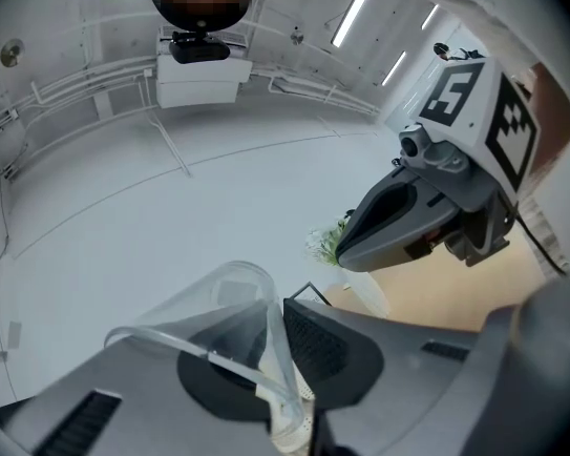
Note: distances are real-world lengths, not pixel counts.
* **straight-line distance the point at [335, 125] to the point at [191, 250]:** 2.917 metres
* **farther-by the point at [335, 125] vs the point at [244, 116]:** 0.876 metres
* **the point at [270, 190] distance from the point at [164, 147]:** 0.953 metres
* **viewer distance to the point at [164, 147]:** 0.984 metres
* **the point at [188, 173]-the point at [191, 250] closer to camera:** the point at [191, 250]
